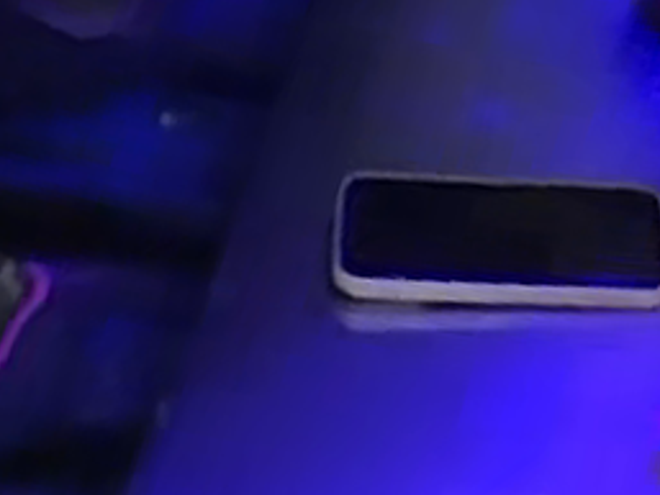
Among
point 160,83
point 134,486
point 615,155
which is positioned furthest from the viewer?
point 160,83

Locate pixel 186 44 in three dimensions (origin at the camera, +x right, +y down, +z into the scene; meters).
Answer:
(-0.080, -0.114, 1.026)

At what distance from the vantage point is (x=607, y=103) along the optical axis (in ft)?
3.07

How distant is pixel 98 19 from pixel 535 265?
30.3 cm

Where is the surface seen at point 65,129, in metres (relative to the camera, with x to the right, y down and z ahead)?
(-0.138, -0.062, 0.967)

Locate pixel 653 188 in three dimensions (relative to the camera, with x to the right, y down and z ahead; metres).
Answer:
(0.154, -0.028, 0.856)

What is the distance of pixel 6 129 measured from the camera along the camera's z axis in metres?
0.95

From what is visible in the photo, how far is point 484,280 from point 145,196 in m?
0.23

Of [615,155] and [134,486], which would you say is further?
[615,155]

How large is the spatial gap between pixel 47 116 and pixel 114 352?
0.18 meters

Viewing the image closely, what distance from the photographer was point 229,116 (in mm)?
1020

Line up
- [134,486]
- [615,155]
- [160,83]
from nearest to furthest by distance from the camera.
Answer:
[134,486]
[615,155]
[160,83]

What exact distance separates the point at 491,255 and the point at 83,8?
28.8cm

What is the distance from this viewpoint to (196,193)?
38.99 inches

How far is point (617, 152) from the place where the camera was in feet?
2.88

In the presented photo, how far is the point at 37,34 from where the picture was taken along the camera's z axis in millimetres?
967

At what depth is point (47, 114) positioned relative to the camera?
96.5 centimetres

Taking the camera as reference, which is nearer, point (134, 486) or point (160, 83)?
point (134, 486)

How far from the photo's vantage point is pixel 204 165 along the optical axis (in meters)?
1.00

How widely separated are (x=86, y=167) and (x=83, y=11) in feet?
0.28

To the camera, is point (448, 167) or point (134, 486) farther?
point (448, 167)

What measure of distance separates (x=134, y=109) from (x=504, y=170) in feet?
0.74

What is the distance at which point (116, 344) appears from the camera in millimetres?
840
